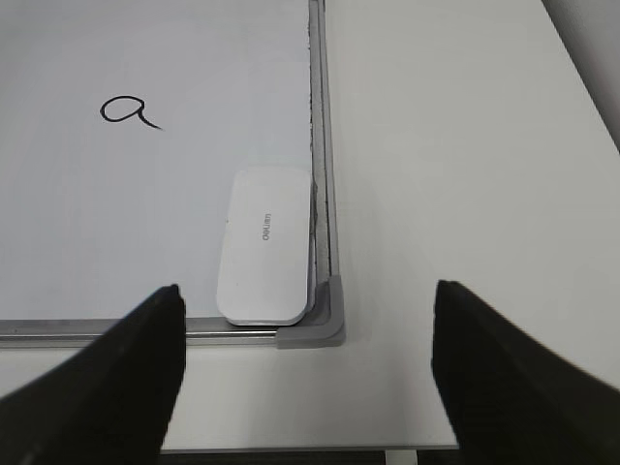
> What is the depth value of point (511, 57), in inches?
19.6 inches
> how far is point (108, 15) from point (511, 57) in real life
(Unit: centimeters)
44.1 centimeters
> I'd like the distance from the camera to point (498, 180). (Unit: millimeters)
405 millimeters
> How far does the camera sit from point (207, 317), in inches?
13.0 inches
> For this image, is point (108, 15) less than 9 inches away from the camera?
no
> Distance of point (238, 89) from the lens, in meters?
0.464 meters
